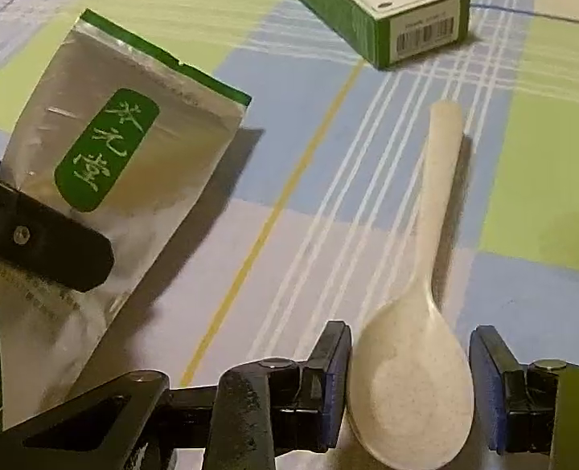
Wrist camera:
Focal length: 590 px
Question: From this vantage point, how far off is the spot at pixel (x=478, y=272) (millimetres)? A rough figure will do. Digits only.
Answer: 197

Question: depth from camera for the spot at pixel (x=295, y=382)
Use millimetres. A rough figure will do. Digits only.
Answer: 103

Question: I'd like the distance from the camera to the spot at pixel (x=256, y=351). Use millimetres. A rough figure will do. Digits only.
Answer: 191

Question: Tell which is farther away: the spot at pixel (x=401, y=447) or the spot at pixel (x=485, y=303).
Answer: spot at pixel (x=485, y=303)

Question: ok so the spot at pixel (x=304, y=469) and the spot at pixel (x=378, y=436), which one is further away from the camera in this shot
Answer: spot at pixel (x=304, y=469)

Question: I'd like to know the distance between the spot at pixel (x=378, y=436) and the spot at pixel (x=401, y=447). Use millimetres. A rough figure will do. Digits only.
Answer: 6

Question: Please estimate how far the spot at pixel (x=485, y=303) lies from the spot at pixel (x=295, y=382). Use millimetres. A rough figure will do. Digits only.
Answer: 106

